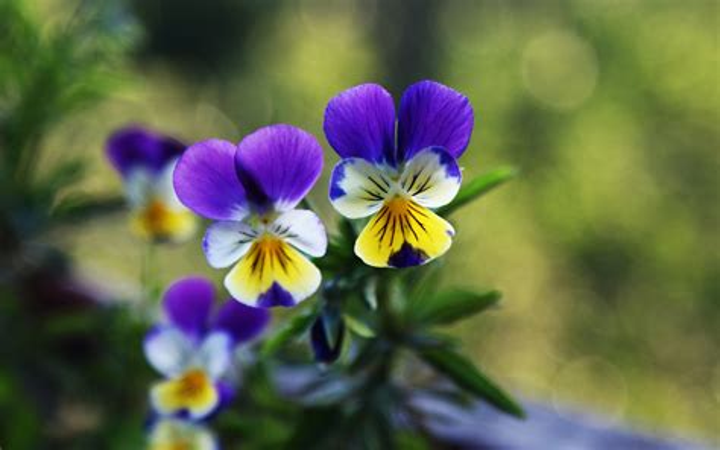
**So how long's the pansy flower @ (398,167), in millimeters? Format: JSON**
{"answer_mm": 26}

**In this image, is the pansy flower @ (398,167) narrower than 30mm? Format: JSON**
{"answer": true}

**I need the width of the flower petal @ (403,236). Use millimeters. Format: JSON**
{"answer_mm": 14}

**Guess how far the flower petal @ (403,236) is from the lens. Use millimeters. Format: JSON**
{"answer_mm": 190}

